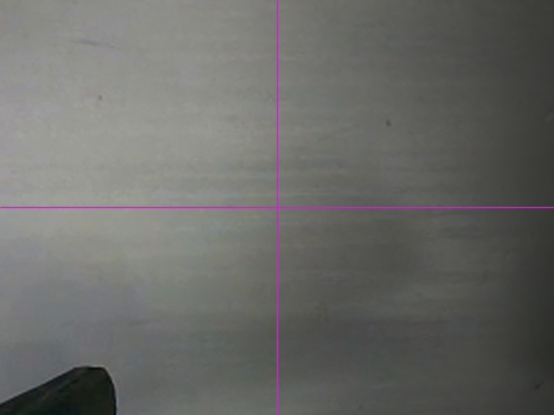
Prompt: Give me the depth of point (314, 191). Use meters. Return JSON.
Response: {"value_m": 0.17}

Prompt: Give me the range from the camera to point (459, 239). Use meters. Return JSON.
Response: {"value_m": 0.18}

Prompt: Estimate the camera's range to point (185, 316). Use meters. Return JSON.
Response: {"value_m": 0.17}

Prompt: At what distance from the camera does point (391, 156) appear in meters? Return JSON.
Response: {"value_m": 0.17}

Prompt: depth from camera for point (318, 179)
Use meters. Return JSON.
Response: {"value_m": 0.17}

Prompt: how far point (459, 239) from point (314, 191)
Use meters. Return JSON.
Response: {"value_m": 0.04}

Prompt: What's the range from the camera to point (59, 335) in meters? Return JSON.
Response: {"value_m": 0.16}

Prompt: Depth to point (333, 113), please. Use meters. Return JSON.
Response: {"value_m": 0.16}

